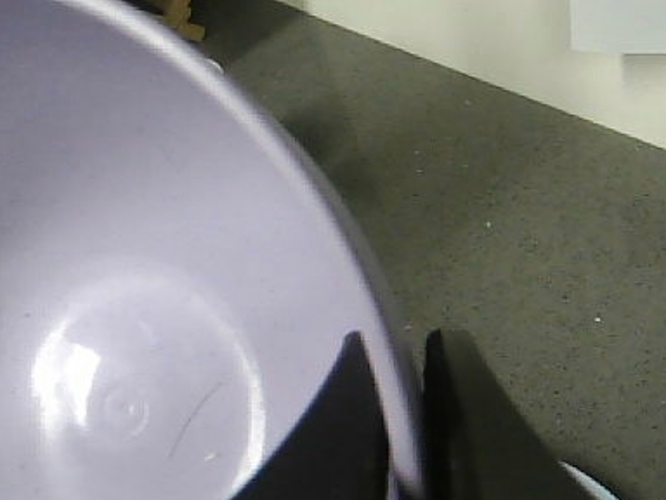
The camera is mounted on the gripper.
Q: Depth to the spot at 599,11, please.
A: 0.594 m
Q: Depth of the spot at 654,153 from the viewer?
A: 0.694 m
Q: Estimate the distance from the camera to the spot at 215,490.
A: 0.163 m
